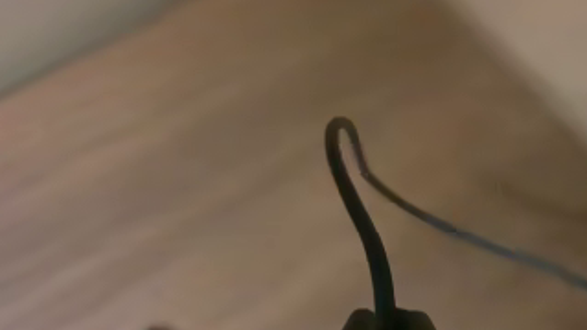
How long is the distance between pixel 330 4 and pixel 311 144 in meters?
0.099

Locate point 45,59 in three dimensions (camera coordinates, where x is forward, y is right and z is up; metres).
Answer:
(0.381, -0.146, 0.064)

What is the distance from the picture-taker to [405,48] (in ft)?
1.192

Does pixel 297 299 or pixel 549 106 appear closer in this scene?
pixel 297 299

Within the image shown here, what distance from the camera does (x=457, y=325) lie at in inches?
11.77

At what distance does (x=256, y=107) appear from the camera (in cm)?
35.5

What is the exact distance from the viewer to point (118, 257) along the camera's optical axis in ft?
1.077

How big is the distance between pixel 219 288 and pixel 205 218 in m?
0.038

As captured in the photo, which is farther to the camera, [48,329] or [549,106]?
[549,106]

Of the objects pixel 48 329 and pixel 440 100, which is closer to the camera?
pixel 48 329

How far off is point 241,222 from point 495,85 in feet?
0.556

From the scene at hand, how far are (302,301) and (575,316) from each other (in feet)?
0.461

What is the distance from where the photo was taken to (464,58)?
358mm

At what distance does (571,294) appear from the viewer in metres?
0.299

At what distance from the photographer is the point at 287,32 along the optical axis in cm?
37.4

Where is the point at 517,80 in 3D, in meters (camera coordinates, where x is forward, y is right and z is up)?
(0.349, 0.138, 0.052)

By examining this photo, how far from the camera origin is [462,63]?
1.168ft

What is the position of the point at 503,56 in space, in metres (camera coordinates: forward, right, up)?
(0.354, 0.130, 0.067)

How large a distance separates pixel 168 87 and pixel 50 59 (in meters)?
0.076

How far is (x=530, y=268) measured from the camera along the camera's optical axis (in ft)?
1.003

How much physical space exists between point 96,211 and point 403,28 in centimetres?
20.6
